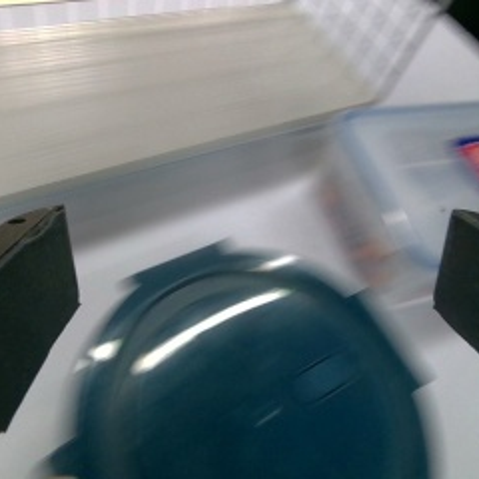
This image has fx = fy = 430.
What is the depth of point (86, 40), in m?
0.343
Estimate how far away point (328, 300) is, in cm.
20.3
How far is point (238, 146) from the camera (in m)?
0.340
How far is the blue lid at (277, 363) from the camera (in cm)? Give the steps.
Actual size: about 13.4 cm
Endpoints: (90, 363), (404, 363)
Size in pixels = 404 - 90 = 314 px
Depth = focal length * actual size / size in pixels = 430 * 13.4 / 314 = 18.4 cm
